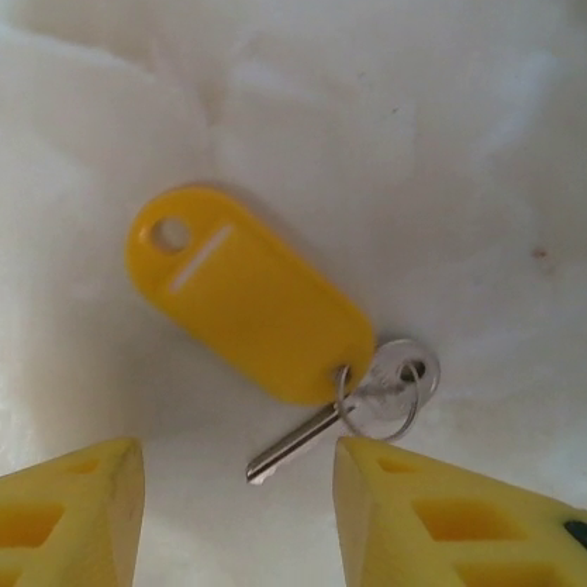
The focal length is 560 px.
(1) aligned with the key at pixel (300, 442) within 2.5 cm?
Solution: Yes.
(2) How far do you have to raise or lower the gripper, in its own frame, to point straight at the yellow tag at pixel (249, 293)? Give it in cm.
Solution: Up 3 cm.
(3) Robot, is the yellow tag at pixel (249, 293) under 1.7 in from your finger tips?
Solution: Yes.
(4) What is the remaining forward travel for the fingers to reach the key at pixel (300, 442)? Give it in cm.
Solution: 1 cm.
